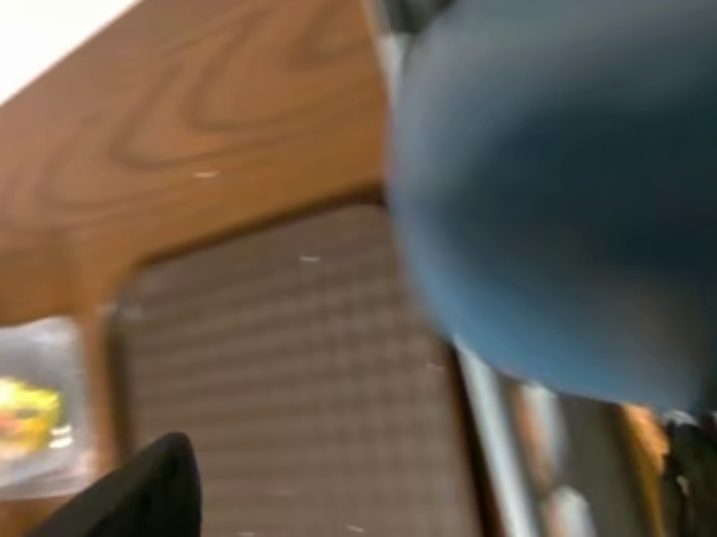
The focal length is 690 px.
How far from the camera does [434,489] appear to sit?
0.366 meters

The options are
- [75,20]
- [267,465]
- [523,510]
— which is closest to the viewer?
[523,510]

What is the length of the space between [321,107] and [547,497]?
26.4cm

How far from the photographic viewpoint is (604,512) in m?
0.257

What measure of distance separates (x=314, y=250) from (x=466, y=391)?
4.93 inches

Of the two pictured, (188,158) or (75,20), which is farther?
(75,20)

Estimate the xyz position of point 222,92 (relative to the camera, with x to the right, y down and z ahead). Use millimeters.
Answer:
(-89, -118, 467)

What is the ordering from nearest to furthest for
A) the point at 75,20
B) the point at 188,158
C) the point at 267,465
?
the point at 267,465
the point at 188,158
the point at 75,20

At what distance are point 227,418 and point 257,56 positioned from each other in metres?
0.237

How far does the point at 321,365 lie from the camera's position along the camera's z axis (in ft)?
1.359

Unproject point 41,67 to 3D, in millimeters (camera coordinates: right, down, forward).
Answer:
(-272, -175, 613)

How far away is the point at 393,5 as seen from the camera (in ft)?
0.865

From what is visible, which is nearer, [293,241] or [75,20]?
[293,241]

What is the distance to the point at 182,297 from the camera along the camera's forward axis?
495 mm

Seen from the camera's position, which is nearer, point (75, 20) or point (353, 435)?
point (353, 435)

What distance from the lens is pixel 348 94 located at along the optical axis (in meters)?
0.400

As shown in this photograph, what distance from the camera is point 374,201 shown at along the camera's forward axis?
39.0cm

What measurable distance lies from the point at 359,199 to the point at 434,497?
0.548 ft

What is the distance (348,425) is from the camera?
1.319ft

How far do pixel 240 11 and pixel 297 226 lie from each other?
0.507 feet

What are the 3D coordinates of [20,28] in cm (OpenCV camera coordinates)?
(-25.8, -18.5, 54.4)

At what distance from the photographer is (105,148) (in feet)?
1.826

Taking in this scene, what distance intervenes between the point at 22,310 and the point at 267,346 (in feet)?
1.029
